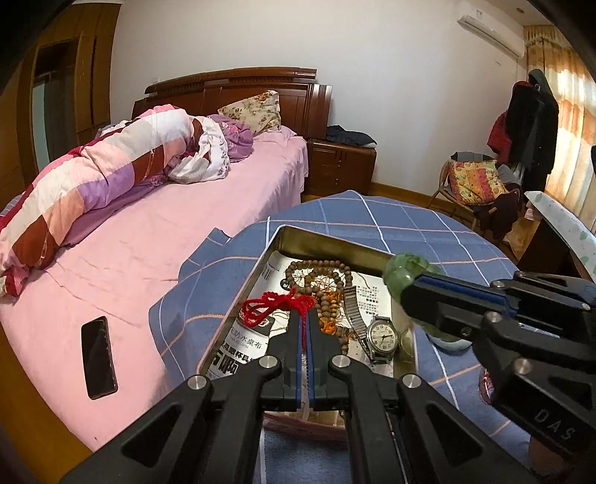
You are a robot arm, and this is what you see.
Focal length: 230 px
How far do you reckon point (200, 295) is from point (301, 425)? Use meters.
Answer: They're about 0.177 m apart.
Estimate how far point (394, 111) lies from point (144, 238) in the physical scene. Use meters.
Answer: 2.074 m
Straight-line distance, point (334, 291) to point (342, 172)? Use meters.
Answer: ~1.621 m
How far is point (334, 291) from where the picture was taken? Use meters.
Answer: 0.236 m from the camera.
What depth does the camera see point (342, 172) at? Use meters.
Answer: Somewhere near 1.673 m.
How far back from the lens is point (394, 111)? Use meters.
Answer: Point (394, 111) sits about 1.610 m away.
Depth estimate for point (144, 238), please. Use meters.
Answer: About 0.519 m from the camera.
